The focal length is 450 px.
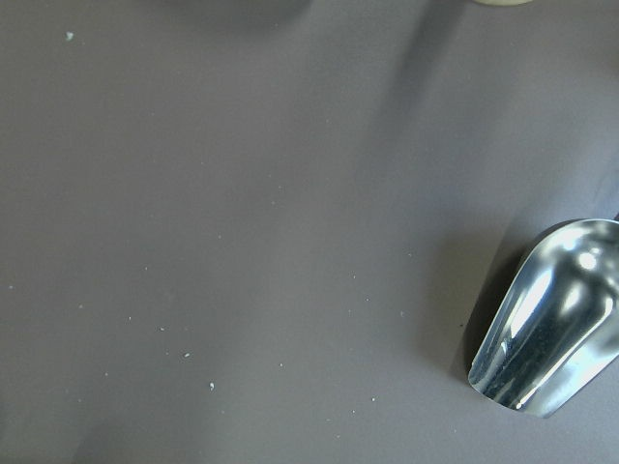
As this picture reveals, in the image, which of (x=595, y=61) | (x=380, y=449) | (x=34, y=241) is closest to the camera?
(x=34, y=241)

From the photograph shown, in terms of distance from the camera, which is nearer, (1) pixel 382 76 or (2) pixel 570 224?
(2) pixel 570 224

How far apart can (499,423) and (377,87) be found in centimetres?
26.3

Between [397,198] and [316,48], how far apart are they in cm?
12.3

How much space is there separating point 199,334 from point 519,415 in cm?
24.1

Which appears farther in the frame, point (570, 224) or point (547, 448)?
point (547, 448)

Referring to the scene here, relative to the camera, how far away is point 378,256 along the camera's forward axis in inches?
12.68

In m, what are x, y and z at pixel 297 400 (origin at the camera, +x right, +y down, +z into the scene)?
(-0.009, 0.119, 0.313)

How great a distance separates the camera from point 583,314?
312 mm

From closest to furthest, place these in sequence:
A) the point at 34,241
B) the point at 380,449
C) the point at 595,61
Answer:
the point at 34,241
the point at 380,449
the point at 595,61

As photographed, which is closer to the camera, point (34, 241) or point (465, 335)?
point (34, 241)

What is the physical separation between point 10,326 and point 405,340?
0.269m

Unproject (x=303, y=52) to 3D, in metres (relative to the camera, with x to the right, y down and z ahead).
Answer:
(-0.005, -0.128, 0.321)

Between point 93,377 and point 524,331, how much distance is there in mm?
297

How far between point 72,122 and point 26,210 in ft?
0.217

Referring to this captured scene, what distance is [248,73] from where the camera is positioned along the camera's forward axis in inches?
12.44

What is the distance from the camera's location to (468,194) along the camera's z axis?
331mm

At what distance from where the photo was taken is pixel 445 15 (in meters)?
0.333

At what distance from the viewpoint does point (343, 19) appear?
12.79 inches

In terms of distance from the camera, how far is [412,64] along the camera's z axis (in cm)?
32.9

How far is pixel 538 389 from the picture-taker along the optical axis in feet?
1.022

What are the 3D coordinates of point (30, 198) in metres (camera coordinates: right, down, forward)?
(-0.187, -0.021, 0.297)

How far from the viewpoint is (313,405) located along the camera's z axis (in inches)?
12.36
